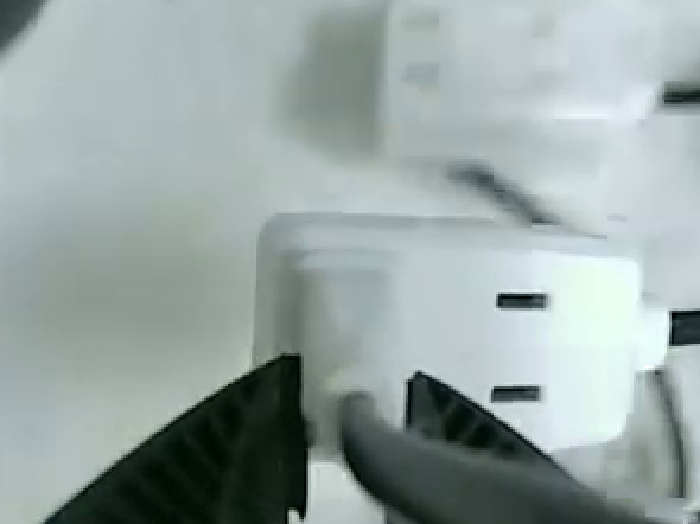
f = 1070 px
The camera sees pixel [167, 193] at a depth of 233 mm.
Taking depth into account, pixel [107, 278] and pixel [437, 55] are 83 mm apart.
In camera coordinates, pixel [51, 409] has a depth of 223 mm.
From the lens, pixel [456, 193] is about 234 mm away.
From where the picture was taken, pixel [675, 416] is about 226 mm away.
